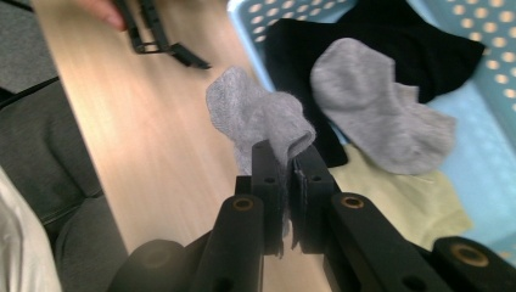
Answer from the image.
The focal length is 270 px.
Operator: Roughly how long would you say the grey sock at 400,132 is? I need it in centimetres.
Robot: 14.5
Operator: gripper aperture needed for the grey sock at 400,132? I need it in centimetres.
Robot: 6.6
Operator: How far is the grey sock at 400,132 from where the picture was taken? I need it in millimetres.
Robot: 232
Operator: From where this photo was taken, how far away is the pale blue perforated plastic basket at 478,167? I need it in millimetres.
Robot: 254
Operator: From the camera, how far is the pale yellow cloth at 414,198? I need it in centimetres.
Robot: 24.4
